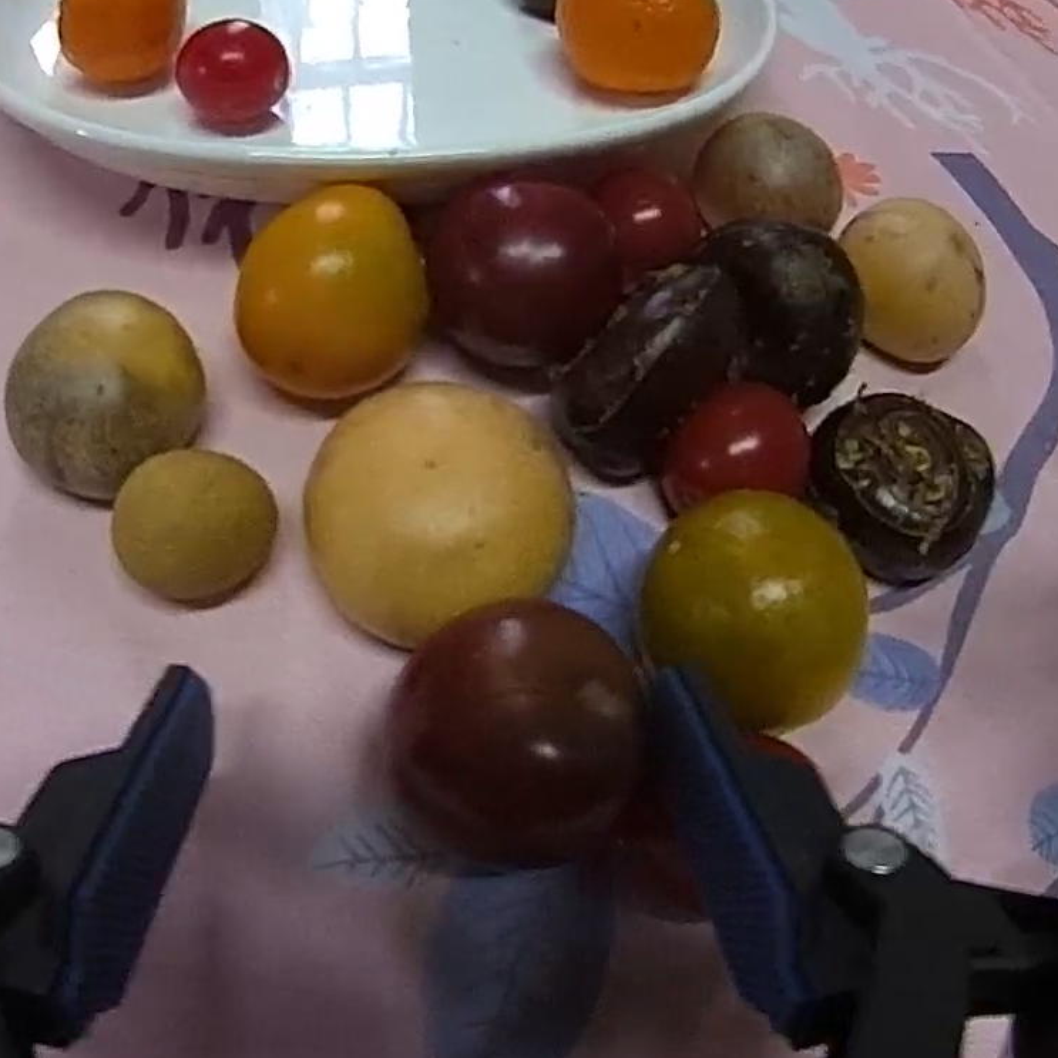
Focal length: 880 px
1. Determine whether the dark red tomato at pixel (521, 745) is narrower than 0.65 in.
No
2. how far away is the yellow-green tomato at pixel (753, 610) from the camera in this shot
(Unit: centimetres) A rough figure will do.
12 cm
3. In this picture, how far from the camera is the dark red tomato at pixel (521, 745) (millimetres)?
110 mm
